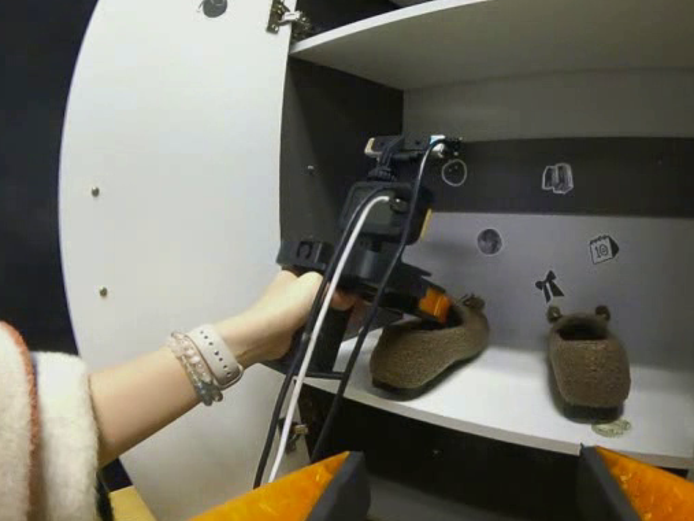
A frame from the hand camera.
- the spot at 461,162 camera depth: 65.0 centimeters
- measured distance the spot at 592,108 to the spot at 275,390: 60.3 centimeters
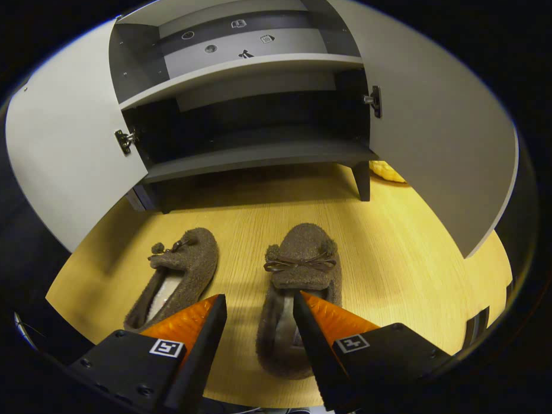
- the shoe cabinet seen at 252,153 camera depth: 34.8 centimeters
- measured distance the shoe cabinet seen at 252,153 to the wooden floor seen at 406,263: 34.7 centimeters
